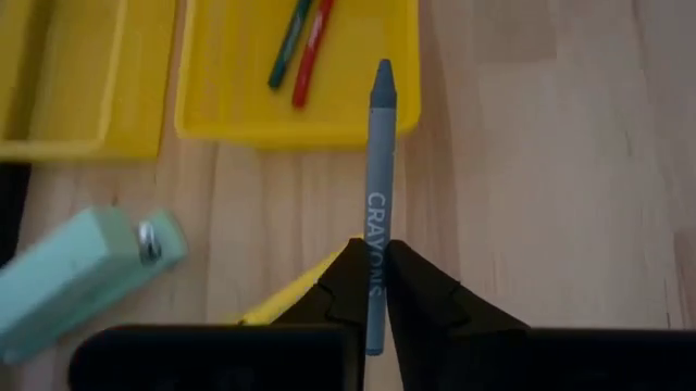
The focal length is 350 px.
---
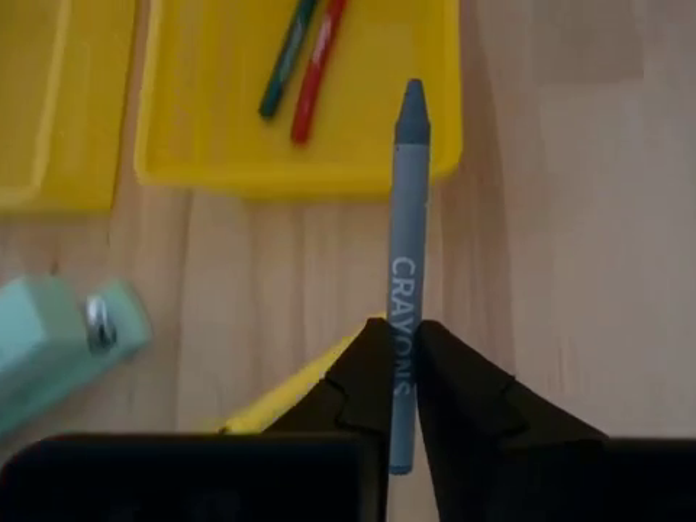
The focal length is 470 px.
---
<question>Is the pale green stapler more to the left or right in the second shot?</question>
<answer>left</answer>
